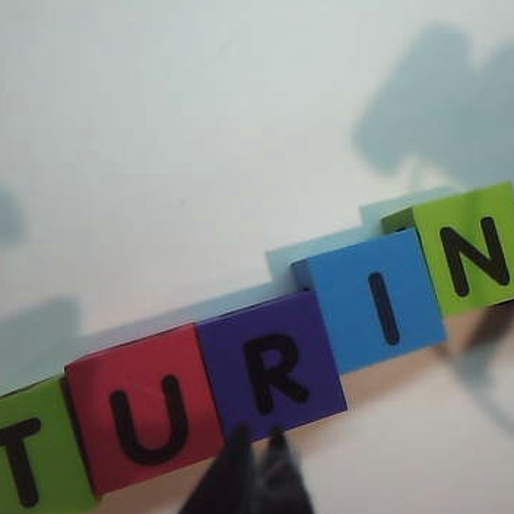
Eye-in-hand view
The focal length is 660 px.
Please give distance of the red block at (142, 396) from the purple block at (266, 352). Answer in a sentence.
They're about 50 mm apart.
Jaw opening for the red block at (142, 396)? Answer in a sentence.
It measures about 50 mm.
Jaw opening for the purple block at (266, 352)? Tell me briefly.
Somewhere near 50 mm.
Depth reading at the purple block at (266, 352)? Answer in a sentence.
Its depth is about 268 mm.
